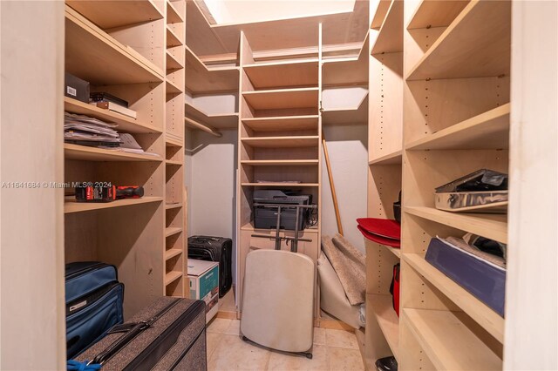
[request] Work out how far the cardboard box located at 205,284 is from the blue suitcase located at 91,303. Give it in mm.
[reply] roughly 759 millimetres
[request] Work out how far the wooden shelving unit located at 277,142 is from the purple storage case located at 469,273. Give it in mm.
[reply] roughly 1488 millimetres
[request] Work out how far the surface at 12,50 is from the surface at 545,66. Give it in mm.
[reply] roughly 1164 millimetres
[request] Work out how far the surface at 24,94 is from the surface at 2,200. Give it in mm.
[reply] roughly 232 millimetres
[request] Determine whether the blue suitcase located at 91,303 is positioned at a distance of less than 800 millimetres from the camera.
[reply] no
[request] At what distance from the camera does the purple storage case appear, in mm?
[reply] roughly 735 millimetres
